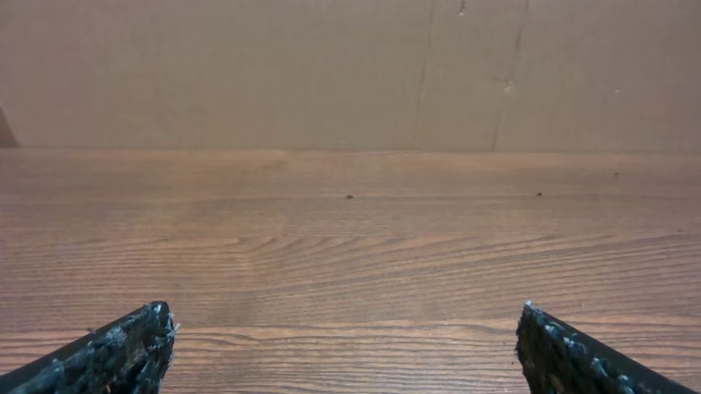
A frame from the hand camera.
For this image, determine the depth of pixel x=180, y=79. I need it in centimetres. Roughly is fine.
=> About 56 cm.
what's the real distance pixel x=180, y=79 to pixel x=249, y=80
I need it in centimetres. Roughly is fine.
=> About 11 cm.
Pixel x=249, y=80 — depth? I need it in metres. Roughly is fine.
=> About 0.56 m.
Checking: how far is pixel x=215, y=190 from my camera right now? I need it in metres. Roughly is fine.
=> About 0.48 m.
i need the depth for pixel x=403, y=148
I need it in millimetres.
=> About 617 mm.
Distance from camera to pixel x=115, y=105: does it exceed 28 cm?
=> Yes.
